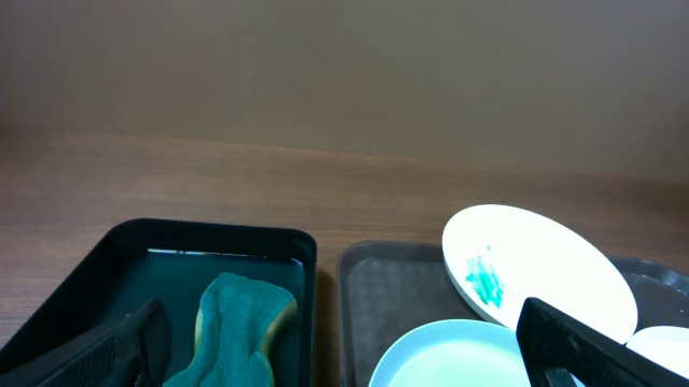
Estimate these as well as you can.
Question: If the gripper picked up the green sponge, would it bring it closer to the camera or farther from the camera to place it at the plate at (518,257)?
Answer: farther

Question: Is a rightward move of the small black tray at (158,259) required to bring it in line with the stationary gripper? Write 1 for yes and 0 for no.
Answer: 1

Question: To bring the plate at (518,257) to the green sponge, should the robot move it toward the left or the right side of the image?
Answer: left

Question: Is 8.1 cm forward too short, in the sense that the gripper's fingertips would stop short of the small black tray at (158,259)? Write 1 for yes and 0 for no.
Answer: 1

